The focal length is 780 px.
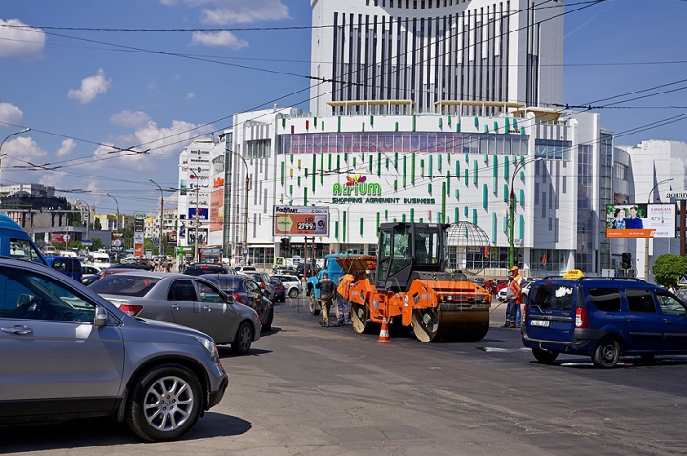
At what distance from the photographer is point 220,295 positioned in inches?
584

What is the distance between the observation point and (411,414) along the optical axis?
9.11m

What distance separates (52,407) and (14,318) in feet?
2.64

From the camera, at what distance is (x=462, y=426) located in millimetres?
8461

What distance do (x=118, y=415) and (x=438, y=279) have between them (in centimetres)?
1361

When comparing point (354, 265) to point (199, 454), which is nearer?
point (199, 454)

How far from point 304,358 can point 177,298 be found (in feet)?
9.18

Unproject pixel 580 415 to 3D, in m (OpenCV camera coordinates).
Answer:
(2.90, 2.29, 9.47)

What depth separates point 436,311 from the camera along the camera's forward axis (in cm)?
1900

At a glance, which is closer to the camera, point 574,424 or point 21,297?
point 21,297

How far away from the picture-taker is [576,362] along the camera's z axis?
1612 cm

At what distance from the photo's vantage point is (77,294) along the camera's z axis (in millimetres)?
6715

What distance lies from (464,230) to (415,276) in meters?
2.49

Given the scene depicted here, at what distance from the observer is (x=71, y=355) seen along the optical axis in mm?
6469

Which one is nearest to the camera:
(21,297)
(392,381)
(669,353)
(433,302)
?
(21,297)

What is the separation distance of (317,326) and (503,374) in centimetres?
1180

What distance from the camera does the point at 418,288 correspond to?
19.3 metres

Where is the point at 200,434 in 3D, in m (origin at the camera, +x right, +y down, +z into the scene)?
(-1.38, 2.00, 7.51)

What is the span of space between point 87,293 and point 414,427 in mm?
3713

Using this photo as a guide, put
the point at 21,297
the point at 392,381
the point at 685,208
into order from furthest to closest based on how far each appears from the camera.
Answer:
the point at 685,208, the point at 392,381, the point at 21,297

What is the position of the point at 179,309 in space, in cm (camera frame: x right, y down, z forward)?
(-289, 144, 1370)

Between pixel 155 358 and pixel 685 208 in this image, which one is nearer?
pixel 155 358

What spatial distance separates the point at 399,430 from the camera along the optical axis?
8.11m
